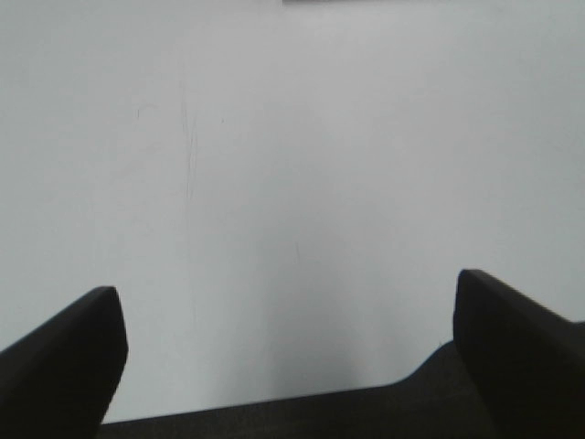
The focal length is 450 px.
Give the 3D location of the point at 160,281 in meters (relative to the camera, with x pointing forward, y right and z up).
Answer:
(0.327, -0.094, -0.059)

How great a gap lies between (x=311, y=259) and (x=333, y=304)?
0.036m

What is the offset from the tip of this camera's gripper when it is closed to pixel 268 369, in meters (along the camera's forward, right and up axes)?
(0.185, -0.015, -0.083)

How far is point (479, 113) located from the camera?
0.388 metres

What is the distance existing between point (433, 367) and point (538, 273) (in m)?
0.108

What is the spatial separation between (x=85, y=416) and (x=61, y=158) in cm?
30.9

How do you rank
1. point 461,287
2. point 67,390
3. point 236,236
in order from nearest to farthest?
point 67,390 < point 461,287 < point 236,236

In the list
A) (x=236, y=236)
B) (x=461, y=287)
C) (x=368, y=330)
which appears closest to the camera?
(x=461, y=287)

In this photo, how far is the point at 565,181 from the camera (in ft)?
1.198

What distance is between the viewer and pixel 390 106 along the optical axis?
39.0cm

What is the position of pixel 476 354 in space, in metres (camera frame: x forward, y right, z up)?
(0.110, 0.045, -0.038)

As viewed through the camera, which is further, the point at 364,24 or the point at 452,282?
the point at 364,24

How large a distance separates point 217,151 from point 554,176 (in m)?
0.273

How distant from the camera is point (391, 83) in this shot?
1.307 feet

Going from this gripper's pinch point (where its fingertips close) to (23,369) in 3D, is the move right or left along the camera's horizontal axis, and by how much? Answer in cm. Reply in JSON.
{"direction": "left", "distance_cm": 4.7}

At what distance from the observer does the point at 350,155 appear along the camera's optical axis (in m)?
0.371

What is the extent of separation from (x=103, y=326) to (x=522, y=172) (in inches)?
13.84

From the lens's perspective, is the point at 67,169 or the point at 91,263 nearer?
the point at 91,263

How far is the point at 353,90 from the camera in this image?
39.6 centimetres

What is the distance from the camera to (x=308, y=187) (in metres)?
0.359

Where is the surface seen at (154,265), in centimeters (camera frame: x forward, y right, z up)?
(33.2, -10.0, -4.8)

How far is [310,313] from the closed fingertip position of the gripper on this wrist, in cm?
20.7

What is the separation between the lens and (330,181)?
0.361 m

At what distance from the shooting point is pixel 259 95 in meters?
0.391

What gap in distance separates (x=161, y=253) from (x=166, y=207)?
1.47 inches

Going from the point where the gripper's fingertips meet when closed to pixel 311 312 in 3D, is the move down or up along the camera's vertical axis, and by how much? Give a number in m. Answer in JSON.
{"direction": "down", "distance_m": 0.048}
